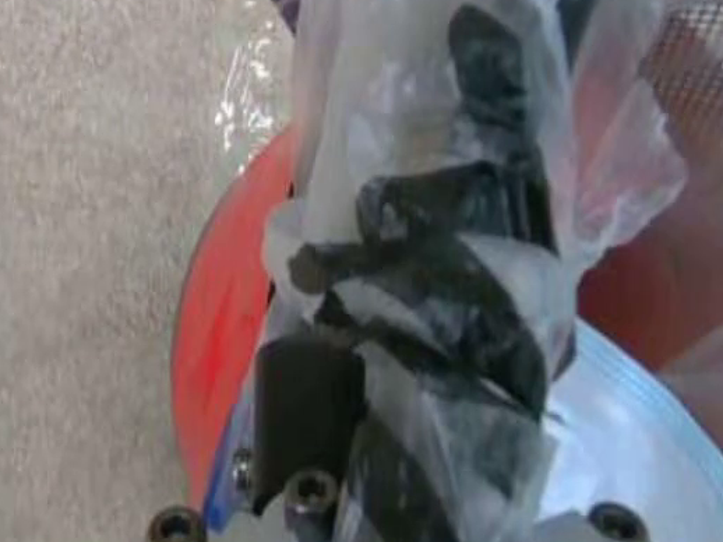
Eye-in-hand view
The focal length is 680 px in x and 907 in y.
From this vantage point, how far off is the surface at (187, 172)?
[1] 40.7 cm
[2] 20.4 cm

[1]

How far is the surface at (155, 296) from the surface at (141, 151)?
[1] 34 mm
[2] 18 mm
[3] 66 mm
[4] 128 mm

[3]

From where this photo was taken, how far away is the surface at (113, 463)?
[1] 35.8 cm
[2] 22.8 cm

[1]

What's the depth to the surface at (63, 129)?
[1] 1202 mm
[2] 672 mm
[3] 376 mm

[3]

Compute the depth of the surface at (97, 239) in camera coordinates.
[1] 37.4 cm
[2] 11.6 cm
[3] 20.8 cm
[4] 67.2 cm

[1]

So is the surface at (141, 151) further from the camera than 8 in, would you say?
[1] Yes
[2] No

[1]

